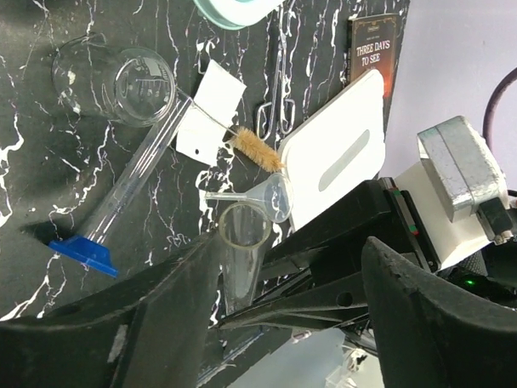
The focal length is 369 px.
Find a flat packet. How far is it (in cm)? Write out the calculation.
Position in the image: (210, 111)
Opposite edges: (191, 158), (227, 73)
Size in the image = √((227 - 191)² + (158 - 73)²) = 92 px
True size ≈ 9.6 cm
Distance from the camera = focal length · true size / size in the image = 369 · 9.6 / 92 = 38.5 cm
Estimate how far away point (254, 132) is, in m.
0.452
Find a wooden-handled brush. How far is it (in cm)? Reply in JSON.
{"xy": [257, 148], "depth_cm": 43.9}
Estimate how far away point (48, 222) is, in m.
0.280
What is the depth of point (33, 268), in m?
0.279
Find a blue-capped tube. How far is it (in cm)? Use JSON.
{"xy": [140, 171], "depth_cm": 33.1}
